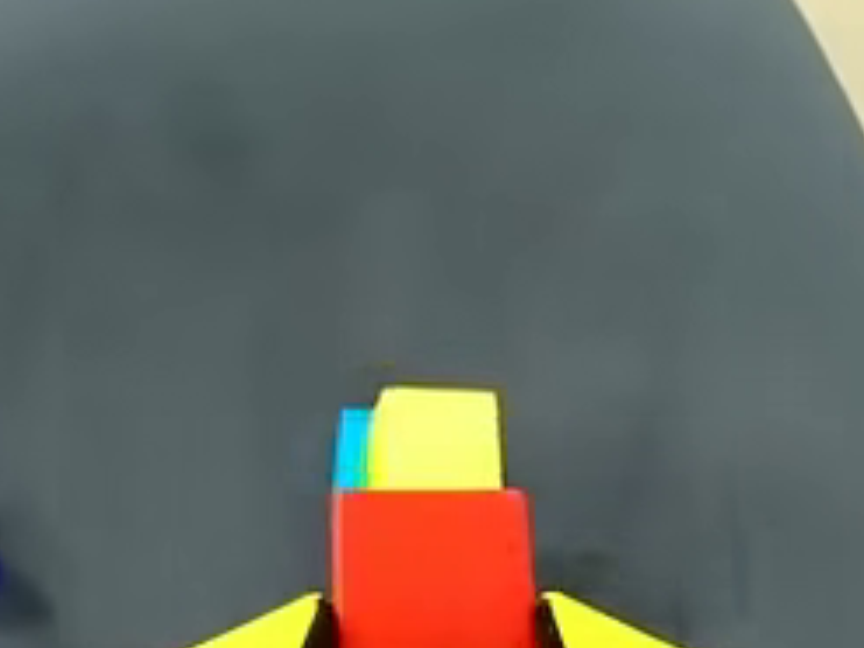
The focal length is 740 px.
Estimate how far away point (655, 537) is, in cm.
27.8
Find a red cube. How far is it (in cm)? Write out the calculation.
Pixel: (432, 572)
Edges: (334, 590), (533, 590)
Size in pixels = 533 - 334 = 199 px
Actual size ≈ 3.1 cm
Depth = focal length * actual size / size in pixels = 740 * 3.1 / 199 = 11.5 cm
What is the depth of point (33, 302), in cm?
26.2
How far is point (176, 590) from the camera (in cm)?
23.0
